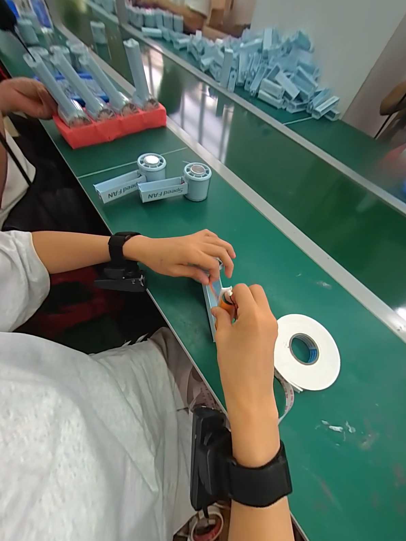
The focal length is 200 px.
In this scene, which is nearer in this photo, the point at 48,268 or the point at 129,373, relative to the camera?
the point at 48,268

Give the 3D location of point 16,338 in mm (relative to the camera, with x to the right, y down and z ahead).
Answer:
(-236, 86, 252)

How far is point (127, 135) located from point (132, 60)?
159 millimetres

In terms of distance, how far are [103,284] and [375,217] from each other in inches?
44.09

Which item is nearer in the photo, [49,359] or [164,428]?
[49,359]

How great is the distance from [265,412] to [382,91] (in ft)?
3.820

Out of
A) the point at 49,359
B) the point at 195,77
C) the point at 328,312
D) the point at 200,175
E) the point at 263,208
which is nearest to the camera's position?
the point at 49,359

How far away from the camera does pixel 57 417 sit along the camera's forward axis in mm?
188

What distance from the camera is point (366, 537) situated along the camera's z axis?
210 millimetres

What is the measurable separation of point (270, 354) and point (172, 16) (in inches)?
69.96

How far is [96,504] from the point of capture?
0.535ft

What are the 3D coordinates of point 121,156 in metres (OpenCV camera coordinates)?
(-0.208, -0.293, 0.509)

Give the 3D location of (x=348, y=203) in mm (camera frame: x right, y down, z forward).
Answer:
(661, -302, 905)

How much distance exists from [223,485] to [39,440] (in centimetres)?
15.9

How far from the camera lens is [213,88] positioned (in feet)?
2.708

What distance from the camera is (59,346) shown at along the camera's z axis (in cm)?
30.9

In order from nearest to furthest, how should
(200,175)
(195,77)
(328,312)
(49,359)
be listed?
(49,359) → (328,312) → (200,175) → (195,77)

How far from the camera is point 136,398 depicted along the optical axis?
13.43 inches

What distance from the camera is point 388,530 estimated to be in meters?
0.213

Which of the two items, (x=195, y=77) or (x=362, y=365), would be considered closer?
(x=362, y=365)

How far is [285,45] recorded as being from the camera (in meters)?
0.771

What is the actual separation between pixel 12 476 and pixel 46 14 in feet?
5.206

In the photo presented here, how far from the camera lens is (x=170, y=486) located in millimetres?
327
